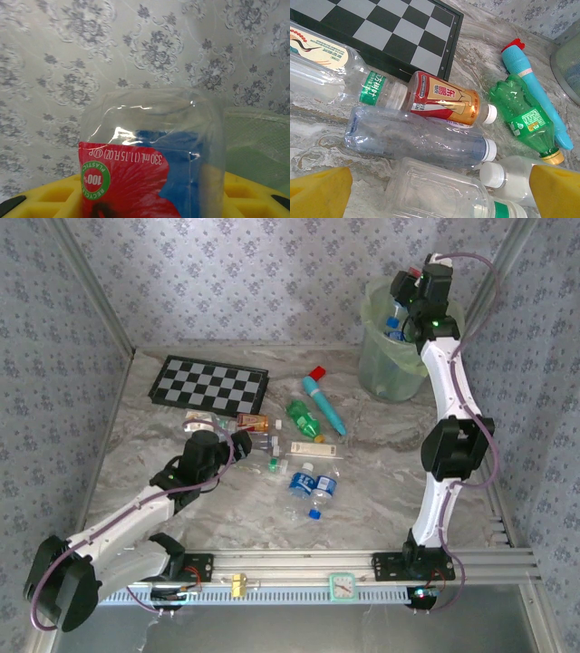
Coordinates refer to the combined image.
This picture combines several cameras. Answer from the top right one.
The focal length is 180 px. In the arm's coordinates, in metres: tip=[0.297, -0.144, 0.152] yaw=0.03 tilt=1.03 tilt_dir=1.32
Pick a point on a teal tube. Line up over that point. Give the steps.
Teal tube: at (538, 93)
Spot straight below the gripper: (401, 190)
Offset right in the picture ≈ 0.261 m
Offset up in the picture ≈ 0.187 m
Picture right, in the arm's axes = (cos(yaw), sin(yaw)) = (cos(0.03), sin(0.03)) = (1.000, 0.030)
Picture up, in the arm's axes = (-sin(yaw), cos(yaw)) = (-0.030, 1.000)
Move = offset right × picture right + offset up × picture up = 0.261 × (1.000, 0.030) + 0.187 × (-0.030, 1.000) = (0.255, 0.195) m
Goal = tip + move = (0.297, -0.144) + (0.255, 0.195) = (0.552, 0.051) m
Distance to move = √(0.255² + 0.195²) = 0.321 m
Already lined up (within 0.02 m)? 0.321 ≥ 0.02, so no
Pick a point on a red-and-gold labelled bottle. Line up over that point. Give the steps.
Red-and-gold labelled bottle: at (444, 101)
Spot straight below the gripper: (401, 190)
Offset right in the picture ≈ 0.042 m
Offset up in the picture ≈ 0.101 m
Picture right, in the arm's axes = (cos(yaw), sin(yaw)) = (cos(0.03), sin(0.03)) = (1.000, 0.030)
Picture up, in the arm's axes = (-sin(yaw), cos(yaw)) = (-0.030, 1.000)
Move = offset right × picture right + offset up × picture up = 0.042 × (1.000, 0.030) + 0.101 × (-0.030, 1.000) = (0.039, 0.102) m
Goal = tip + move = (0.297, -0.144) + (0.039, 0.102) = (0.336, -0.042) m
Distance to move = √(0.039² + 0.102²) = 0.109 m
Already lined up (within 0.02 m)? 0.109 ≥ 0.02, so no
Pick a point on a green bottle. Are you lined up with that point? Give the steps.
Green bottle: at (525, 119)
Spot straight below the gripper: (401, 190)
Offset right in the picture ≈ 0.187 m
Offset up in the picture ≈ 0.109 m
Picture right, in the arm's axes = (cos(yaw), sin(yaw)) = (cos(0.03), sin(0.03)) = (1.000, 0.030)
Picture up, in the arm's axes = (-sin(yaw), cos(yaw)) = (-0.030, 1.000)
Move = offset right × picture right + offset up × picture up = 0.187 × (1.000, 0.030) + 0.109 × (-0.030, 1.000) = (0.184, 0.115) m
Goal = tip + move = (0.297, -0.144) + (0.184, 0.115) = (0.481, -0.029) m
Distance to move = √(0.184² + 0.115²) = 0.217 m
Lined up (within 0.02 m)? 0.217 ≥ 0.02, so no
